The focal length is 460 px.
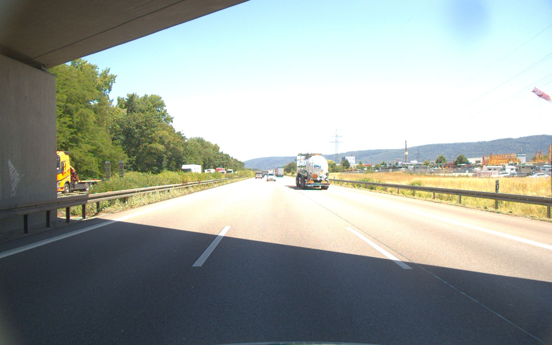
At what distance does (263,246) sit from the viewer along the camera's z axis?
31.9 feet

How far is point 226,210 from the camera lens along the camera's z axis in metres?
18.6

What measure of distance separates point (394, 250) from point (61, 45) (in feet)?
33.5

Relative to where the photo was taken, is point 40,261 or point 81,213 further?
point 81,213

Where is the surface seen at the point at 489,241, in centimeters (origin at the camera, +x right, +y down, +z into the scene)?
(488, 159, 1083)

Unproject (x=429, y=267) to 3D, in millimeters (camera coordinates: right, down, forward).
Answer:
(2411, 1515, 7539)

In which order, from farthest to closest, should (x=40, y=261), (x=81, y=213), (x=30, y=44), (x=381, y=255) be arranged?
(x=81, y=213) > (x=30, y=44) > (x=381, y=255) > (x=40, y=261)

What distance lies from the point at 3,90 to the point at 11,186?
2.49 m

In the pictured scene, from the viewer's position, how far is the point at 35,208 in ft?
40.3

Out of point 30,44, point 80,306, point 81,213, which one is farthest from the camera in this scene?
point 81,213

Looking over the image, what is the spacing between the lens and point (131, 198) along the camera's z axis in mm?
19463

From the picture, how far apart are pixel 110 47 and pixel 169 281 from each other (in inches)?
353

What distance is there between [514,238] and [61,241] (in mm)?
10515

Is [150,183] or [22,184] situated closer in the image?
[22,184]

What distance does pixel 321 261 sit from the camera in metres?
8.02

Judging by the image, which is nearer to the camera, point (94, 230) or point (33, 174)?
point (94, 230)

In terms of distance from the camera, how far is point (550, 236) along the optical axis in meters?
11.8

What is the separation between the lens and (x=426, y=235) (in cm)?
1169

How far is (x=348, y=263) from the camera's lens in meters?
7.92

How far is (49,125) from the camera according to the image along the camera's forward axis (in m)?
15.0

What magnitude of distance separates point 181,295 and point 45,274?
2536mm

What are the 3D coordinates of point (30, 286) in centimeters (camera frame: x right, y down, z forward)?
(-328, 146, 610)

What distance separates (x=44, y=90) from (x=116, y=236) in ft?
21.5
